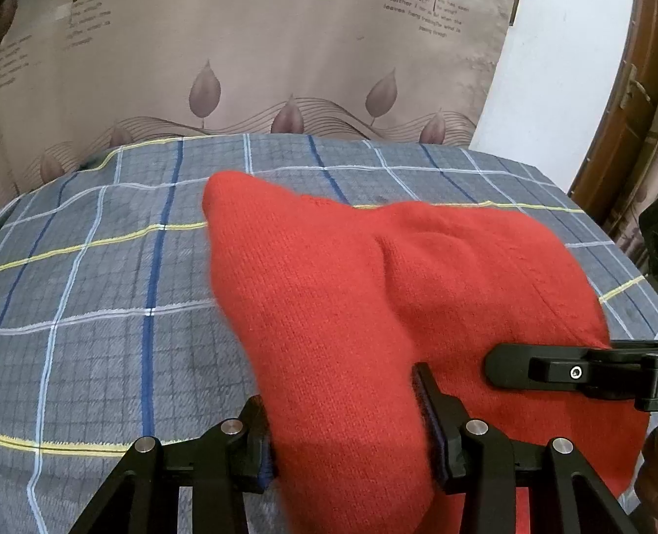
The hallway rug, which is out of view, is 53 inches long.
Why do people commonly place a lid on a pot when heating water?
A lid traps heat, which helps the water boil sooner.
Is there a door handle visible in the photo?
Yes, a door handle is visible.
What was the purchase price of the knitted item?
The purchase price cannot be determined from the photo.
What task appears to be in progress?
Handling or folding a garment.
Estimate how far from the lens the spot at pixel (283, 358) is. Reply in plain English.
Looks like 3.2 inches.
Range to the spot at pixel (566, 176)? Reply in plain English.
It's about 27.1 inches away.
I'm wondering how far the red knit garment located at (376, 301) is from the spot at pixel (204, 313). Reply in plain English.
The distance is about 6.3 inches.
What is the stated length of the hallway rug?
The hallway rug is stated to be 53 inches long.
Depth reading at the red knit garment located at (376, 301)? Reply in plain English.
Depth: 4.0 inches.
